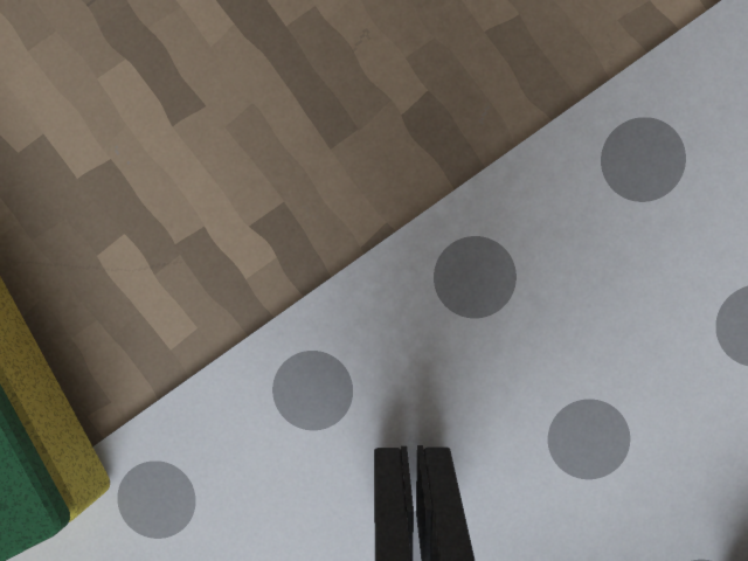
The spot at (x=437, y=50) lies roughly 10.6 centimetres from the fingertips.
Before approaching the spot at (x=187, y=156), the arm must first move 5.6 centimetres left and 7.6 centimetres up.
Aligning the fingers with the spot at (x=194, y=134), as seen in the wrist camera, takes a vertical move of 8.1 centimetres up.
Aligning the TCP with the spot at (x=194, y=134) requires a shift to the left.
